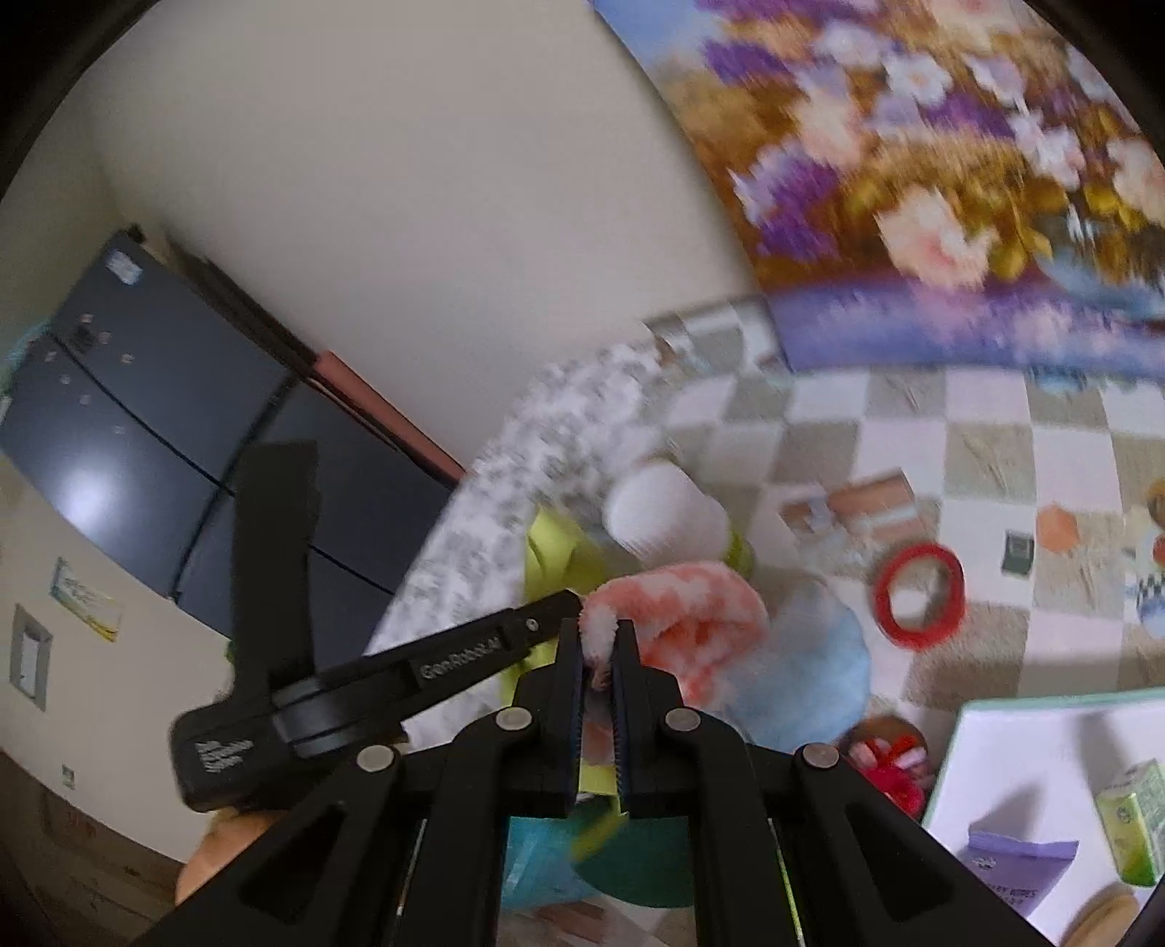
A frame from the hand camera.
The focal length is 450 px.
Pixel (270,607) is 233 mm above the tabletop.
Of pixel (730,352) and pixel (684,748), pixel (684,748) is higher.
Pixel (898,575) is 0 mm above the tabletop.
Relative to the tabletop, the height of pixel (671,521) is 99 mm.
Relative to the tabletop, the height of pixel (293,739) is 218 mm.
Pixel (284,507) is 242 mm above the tabletop.
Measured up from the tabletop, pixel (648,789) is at 184 mm.
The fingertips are 154 mm off the tabletop.
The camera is 249 mm above the tabletop.
